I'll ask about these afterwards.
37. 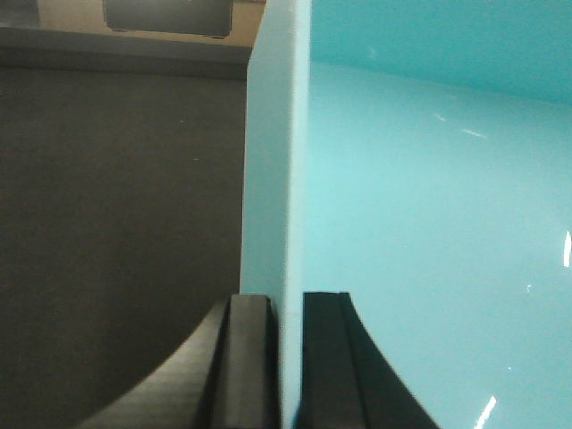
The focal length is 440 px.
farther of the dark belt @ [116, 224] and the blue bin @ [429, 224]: dark belt
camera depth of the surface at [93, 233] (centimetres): 59.7
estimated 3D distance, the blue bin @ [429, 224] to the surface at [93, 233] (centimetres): 49.3
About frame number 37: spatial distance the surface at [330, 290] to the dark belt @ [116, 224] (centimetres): 47.6
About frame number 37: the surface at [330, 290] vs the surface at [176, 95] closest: surface at [330, 290]
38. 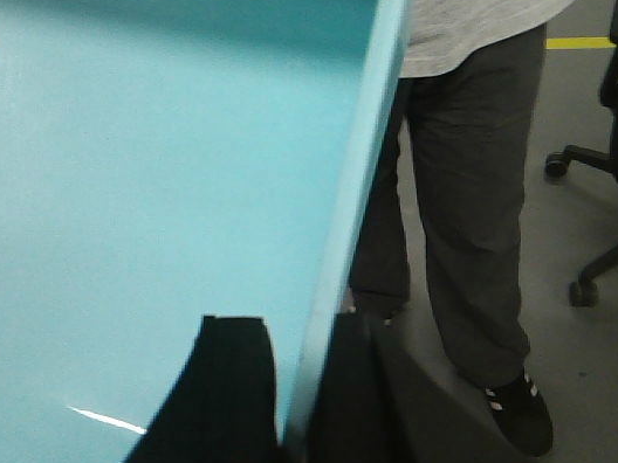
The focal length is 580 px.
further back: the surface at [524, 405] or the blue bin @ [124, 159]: surface at [524, 405]
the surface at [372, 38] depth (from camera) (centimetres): 12.0
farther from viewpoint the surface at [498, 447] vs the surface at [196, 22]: surface at [196, 22]
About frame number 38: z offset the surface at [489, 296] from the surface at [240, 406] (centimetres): 90.4
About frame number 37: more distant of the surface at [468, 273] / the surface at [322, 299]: surface at [468, 273]
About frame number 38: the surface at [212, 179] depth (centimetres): 21.8
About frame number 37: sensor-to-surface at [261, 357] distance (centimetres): 9.2
